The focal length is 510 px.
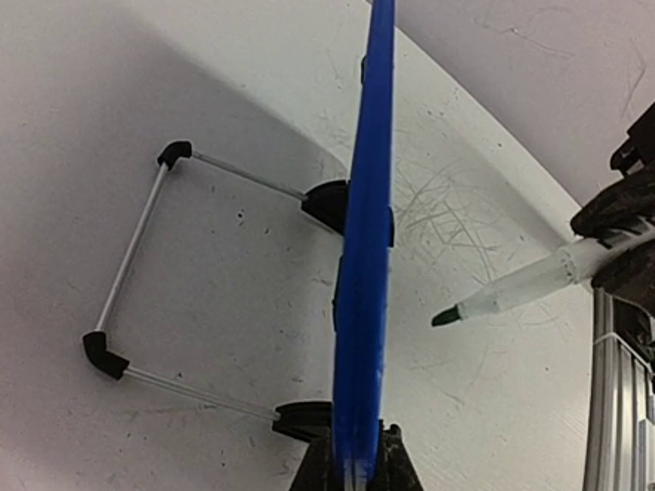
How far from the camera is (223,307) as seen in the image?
11.10 inches

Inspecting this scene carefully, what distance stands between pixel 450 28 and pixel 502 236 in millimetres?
355

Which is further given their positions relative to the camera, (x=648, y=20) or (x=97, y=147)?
(x=648, y=20)

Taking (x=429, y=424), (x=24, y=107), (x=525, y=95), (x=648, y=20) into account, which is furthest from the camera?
(x=525, y=95)

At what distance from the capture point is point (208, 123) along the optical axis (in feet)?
1.17

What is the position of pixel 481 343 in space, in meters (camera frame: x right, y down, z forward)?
(0.124, 0.081, 0.391)

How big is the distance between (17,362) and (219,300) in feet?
0.39

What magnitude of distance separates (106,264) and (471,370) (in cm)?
26.6

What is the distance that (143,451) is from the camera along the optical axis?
0.697 feet

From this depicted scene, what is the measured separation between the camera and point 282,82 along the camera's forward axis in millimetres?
442

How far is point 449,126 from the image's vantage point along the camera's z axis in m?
0.58

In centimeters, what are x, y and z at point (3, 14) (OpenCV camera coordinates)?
(-24.4, -16.3, 29.4)

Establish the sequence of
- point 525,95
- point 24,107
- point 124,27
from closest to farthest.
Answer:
point 24,107
point 124,27
point 525,95

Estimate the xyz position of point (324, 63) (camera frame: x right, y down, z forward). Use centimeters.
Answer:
(-0.4, -18.9, 50.3)

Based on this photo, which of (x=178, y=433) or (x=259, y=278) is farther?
(x=259, y=278)

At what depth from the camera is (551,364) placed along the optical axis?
431mm

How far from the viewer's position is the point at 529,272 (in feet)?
0.38

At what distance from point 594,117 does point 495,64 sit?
0.17 m

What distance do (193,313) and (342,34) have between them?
1.396 feet

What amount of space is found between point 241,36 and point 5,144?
0.868 feet

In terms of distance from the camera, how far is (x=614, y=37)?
23.04 inches

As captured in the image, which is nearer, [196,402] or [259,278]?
[196,402]

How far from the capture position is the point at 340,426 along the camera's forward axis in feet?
0.23
